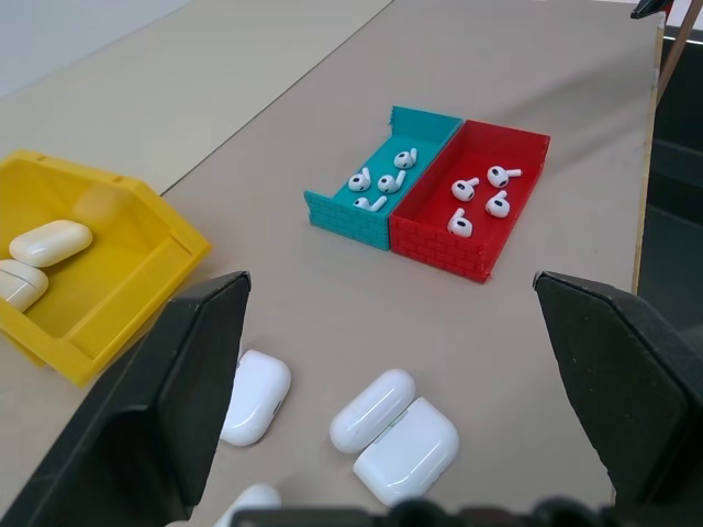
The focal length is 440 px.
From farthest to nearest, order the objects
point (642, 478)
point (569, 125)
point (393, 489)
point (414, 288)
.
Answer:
point (569, 125) > point (414, 288) > point (393, 489) > point (642, 478)

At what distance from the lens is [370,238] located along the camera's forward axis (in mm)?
319

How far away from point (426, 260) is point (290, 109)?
279 mm

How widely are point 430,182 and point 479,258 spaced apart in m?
0.09

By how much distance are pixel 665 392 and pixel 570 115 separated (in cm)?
43.0

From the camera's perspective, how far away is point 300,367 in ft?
0.85

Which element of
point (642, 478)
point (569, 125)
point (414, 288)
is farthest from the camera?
point (569, 125)

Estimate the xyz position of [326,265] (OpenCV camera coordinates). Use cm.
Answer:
(-1.8, -0.1, 31.5)

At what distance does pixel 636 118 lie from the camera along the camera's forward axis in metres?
0.41

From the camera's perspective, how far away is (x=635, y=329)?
0.227 feet

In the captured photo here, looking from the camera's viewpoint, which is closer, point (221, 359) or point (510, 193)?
point (221, 359)

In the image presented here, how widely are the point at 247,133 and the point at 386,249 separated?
0.23 m

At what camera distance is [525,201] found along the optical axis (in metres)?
0.34

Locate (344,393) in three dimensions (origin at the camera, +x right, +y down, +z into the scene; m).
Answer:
(-0.004, 0.073, 0.247)

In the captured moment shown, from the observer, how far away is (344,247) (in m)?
0.33

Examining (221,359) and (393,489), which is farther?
(393,489)

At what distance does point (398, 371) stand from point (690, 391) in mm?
189

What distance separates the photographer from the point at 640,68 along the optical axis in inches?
18.35

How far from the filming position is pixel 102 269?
331 millimetres

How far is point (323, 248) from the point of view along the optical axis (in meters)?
0.33

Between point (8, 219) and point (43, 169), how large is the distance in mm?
49

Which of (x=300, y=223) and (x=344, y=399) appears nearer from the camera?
(x=344, y=399)

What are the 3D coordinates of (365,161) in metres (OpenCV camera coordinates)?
(0.013, -0.098, 0.401)
